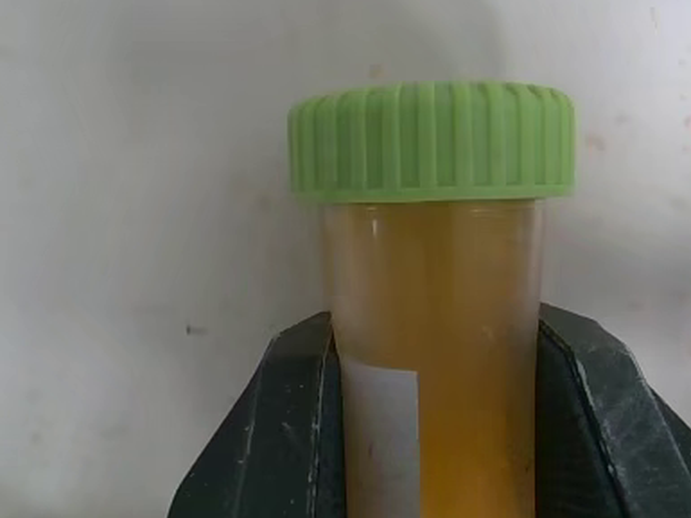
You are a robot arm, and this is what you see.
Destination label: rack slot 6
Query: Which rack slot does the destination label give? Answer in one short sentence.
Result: The label gives rack slot 6.
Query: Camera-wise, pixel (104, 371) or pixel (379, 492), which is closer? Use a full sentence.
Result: Of pixel (104, 371) and pixel (379, 492), the camera is closer to pixel (379, 492).
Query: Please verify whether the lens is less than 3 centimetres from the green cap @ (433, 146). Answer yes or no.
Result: no
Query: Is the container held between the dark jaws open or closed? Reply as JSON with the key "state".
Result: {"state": "closed"}
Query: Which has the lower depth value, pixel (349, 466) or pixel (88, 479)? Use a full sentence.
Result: Of pixel (349, 466) and pixel (88, 479), the one in front from the camera's view is pixel (349, 466).
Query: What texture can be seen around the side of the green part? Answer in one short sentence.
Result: It has raised vertical ridges all around its side.
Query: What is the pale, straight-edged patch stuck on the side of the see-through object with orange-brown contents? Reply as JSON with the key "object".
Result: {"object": "label"}
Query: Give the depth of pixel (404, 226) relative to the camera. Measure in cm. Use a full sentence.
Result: Measured from the camera, pixel (404, 226) is 7.4 centimetres away.
